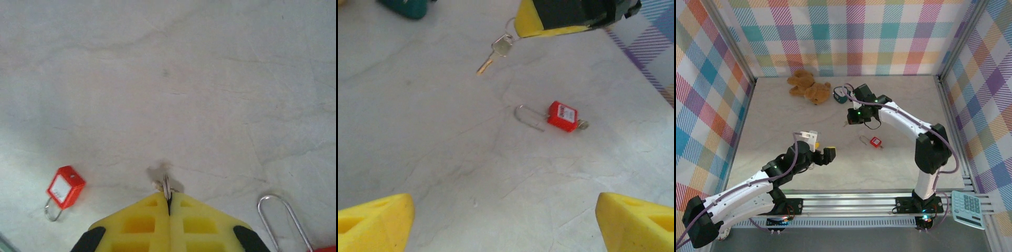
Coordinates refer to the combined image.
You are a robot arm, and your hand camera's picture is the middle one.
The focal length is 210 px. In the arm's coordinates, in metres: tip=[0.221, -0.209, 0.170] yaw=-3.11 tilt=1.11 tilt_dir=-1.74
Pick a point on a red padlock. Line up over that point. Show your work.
Red padlock: pixel (562, 117)
Spot straight below the gripper: (447, 241)
Gap right in the image ~ 0.153 m
Gap up in the image ~ 0.180 m
Image right, in the arm's axes = (cos(yaw), sin(yaw)) = (cos(-3.11), sin(-3.11)) = (-1.000, -0.032)
Image up, in the arm's axes = (-sin(yaw), cos(yaw)) = (0.032, -1.000)
Move = gap right * image right + gap up * image up = 0.153 * (-1.000, -0.032) + 0.180 * (0.032, -1.000) = (-0.147, -0.185) m
New position = tip + move = (0.221, -0.209) + (-0.147, -0.185) = (0.074, -0.394) m
Distance to move = sqrt((-0.147)**2 + (-0.185)**2) = 0.236 m
Lined up already (within 0.02 m)? 0.236 >= 0.02, so no
